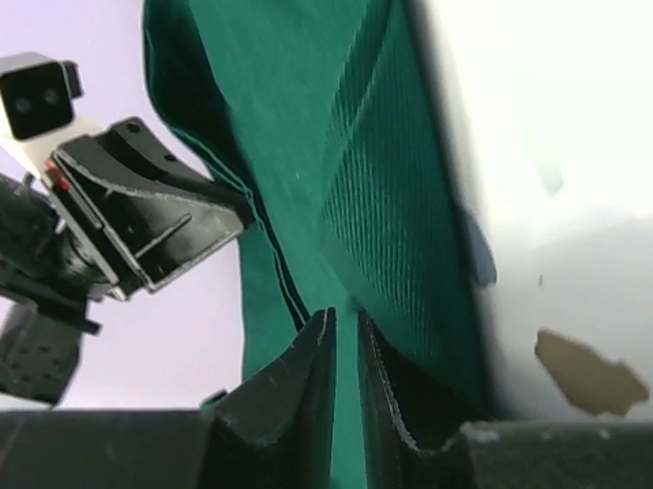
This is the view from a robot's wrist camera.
farther one between the point at (32,113) and the point at (45,384):
the point at (45,384)
distance the point at (45,384) to the point at (411,350):
14.9 inches
d(the point at (32,113), the point at (123,214)):
3.2 inches
depth to the point at (22,311):
15.3 inches
